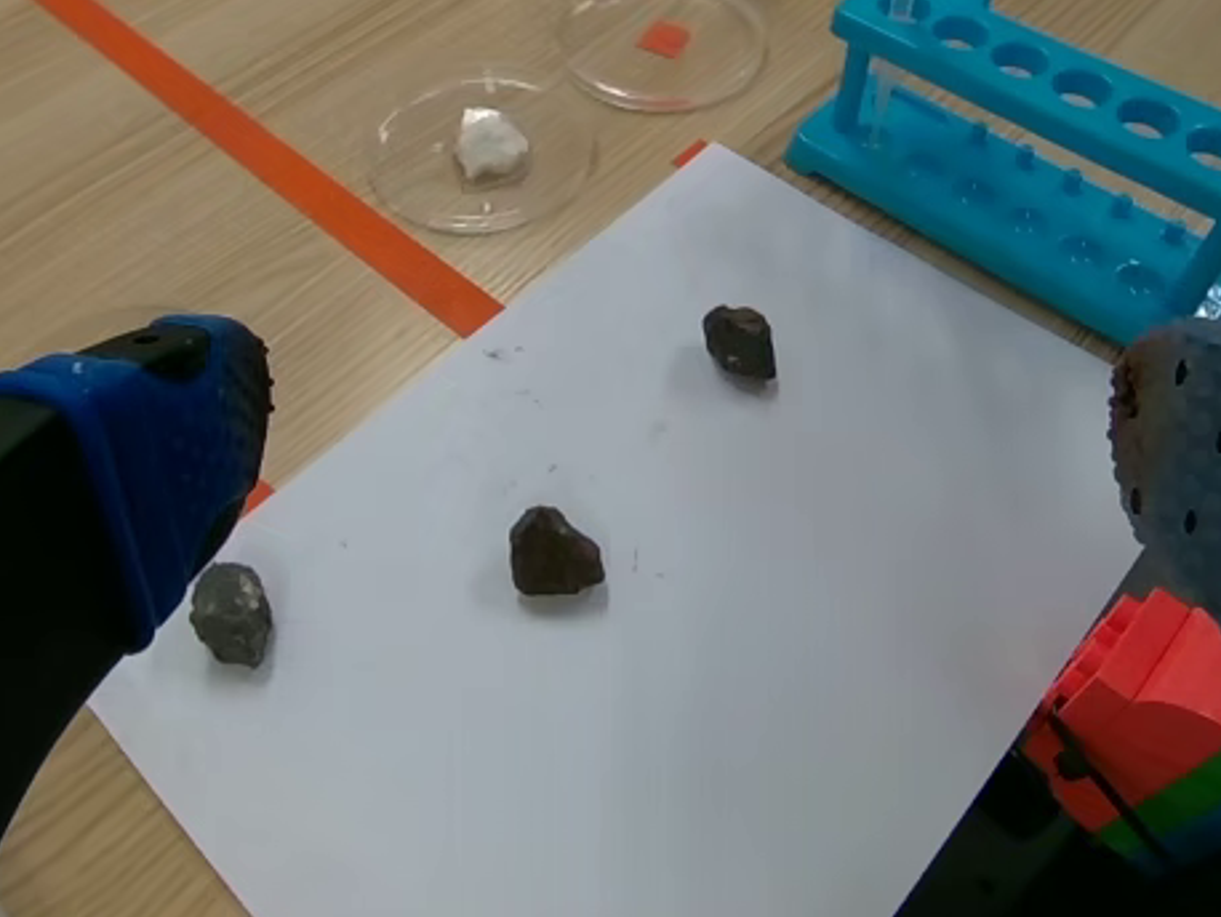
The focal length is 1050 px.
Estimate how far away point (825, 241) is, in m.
0.389
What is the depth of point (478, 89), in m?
0.448
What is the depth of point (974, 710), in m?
0.284
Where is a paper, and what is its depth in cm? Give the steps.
Pixel: (857, 507)
Edges: (443, 355), (898, 906)
Size in the image = sqrt((898 - 443)**2 + (906 - 355)**2) = 715 px
Actual size ~ 21.3 cm
Depth = focal length * actual size / size in the image = 1050 * 21.3 / 715 = 31.3 cm
